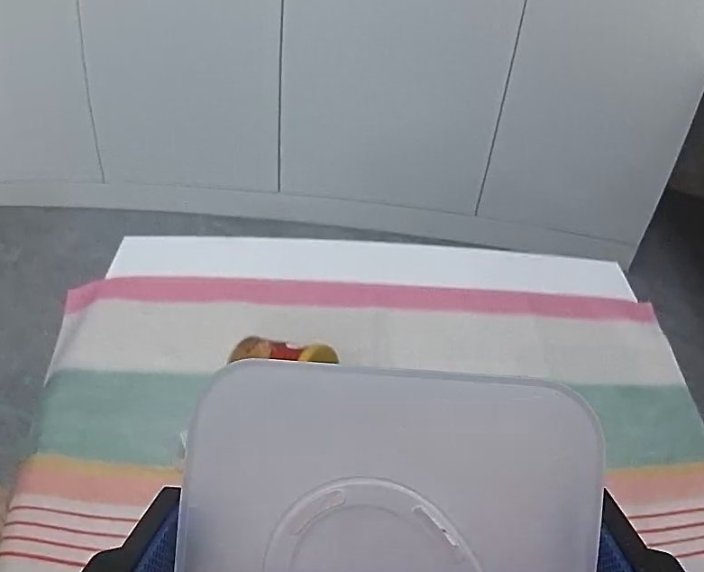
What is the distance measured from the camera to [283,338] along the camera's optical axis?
1.495 ft

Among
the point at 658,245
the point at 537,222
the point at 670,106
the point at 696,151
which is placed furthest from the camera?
the point at 696,151

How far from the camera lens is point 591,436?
93mm

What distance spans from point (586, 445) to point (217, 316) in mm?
410

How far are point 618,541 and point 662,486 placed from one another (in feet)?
1.182

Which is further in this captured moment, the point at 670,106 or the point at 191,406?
the point at 670,106

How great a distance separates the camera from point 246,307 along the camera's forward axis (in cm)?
48.1

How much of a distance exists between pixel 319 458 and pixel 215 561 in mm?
29

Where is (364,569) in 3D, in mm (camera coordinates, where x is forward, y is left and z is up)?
(89, -2, -50)

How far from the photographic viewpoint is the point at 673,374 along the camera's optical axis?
455 mm

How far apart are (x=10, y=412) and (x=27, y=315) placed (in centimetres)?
26.4

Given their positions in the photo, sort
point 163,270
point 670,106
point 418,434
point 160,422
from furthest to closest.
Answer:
point 670,106 > point 163,270 > point 160,422 > point 418,434

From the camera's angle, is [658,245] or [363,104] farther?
[658,245]

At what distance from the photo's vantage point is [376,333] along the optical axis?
468 millimetres

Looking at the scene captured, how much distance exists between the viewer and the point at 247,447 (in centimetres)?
10.0

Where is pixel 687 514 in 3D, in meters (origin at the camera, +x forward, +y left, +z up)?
(0.345, -0.261, -0.171)

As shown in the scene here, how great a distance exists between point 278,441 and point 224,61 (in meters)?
1.149

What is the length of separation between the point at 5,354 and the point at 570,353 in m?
1.065

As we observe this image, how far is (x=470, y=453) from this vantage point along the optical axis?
0.095 meters

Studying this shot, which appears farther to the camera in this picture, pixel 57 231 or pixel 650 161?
pixel 57 231

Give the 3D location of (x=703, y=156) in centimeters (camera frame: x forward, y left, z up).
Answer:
(161.6, -121.1, 49.0)

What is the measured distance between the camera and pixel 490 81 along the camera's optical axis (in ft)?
3.495

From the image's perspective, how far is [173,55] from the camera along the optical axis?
1.089 meters
